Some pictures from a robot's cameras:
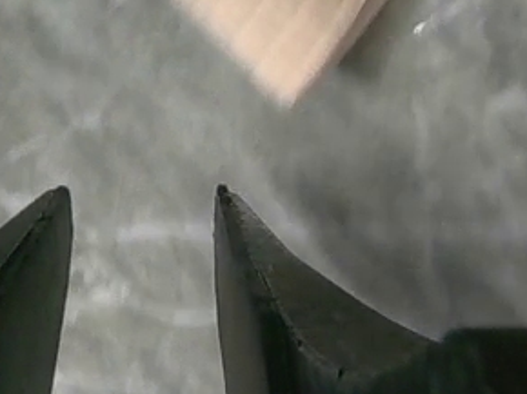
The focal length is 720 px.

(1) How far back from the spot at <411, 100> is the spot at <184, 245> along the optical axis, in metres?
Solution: around 0.044 m
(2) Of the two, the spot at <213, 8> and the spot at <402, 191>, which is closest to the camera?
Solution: the spot at <213, 8>
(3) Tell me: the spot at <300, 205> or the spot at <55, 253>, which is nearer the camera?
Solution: the spot at <55, 253>
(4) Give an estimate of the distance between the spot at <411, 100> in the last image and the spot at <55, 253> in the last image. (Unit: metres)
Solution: around 0.085 m
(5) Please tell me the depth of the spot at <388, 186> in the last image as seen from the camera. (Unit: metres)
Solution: around 0.174 m
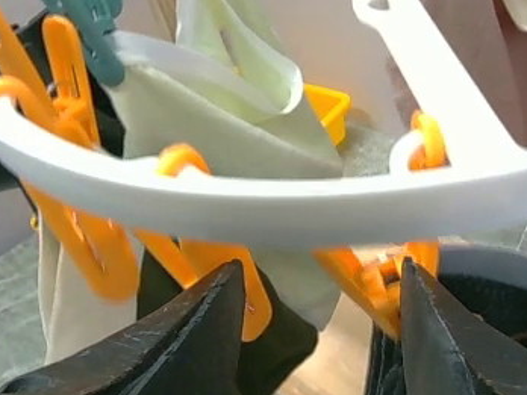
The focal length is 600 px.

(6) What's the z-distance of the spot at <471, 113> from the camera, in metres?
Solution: around 0.111 m
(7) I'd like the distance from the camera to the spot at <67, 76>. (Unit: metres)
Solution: around 0.230 m
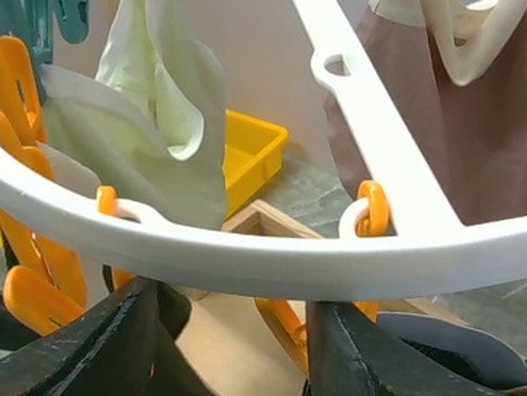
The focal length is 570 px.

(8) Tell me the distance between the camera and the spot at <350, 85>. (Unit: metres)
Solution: around 0.149 m
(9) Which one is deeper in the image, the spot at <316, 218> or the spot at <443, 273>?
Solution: the spot at <316, 218>
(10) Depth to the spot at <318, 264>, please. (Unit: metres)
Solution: around 0.114 m
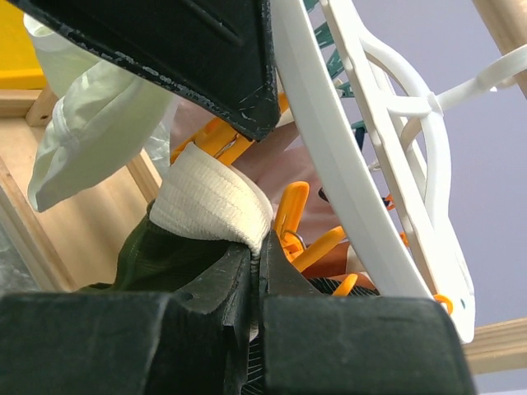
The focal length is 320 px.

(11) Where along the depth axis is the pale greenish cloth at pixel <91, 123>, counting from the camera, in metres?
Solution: around 0.182 m
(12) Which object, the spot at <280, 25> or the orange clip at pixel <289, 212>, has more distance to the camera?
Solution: the orange clip at pixel <289, 212>
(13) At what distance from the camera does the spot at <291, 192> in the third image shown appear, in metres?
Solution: around 0.808 m
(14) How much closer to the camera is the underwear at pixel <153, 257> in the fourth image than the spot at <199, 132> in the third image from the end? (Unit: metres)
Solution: 0.101 m
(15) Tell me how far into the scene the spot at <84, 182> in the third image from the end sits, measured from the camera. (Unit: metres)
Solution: around 0.126 m
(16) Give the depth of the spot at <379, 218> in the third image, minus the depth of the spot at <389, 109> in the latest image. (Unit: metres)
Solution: -0.127 m
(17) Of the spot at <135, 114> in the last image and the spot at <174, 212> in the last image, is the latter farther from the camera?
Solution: no
